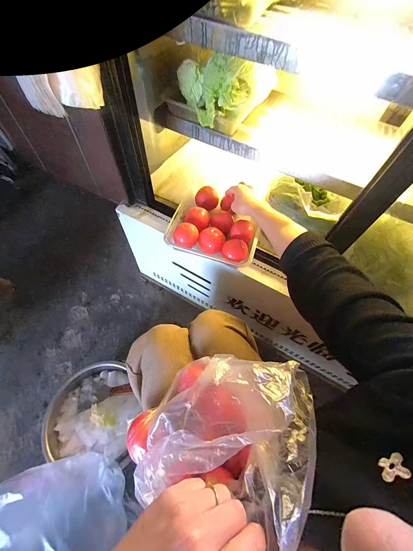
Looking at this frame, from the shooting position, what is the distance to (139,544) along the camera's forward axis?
165mm

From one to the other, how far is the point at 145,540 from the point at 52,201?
1.42m

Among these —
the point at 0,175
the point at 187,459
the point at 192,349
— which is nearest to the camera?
the point at 187,459

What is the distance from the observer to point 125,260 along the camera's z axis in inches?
42.37

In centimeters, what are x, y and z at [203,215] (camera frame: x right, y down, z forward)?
(-0.9, -16.3, 61.0)

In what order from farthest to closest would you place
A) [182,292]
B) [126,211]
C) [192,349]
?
[182,292] → [126,211] → [192,349]

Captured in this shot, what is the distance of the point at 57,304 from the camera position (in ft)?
3.23

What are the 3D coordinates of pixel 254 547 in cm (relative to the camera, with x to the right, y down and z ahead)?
(3.4, 19.3, 15.9)

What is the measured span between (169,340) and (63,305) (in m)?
0.77

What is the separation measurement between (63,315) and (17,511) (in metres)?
0.62

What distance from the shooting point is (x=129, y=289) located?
3.317ft

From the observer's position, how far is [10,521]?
45.6cm

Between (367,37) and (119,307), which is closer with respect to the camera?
(367,37)

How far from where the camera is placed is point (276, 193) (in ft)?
2.05

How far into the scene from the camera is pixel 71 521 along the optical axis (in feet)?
1.61

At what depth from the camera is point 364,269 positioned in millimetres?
569

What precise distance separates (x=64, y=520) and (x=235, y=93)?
3.242ft

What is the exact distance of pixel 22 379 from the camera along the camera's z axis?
2.688ft

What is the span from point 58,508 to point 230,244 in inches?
27.30

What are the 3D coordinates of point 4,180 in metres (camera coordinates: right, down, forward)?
(-1.013, -0.475, 1.125)

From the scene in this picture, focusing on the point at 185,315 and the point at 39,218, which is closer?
the point at 185,315

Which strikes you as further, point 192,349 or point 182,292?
point 182,292

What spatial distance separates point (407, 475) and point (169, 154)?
87.3 centimetres
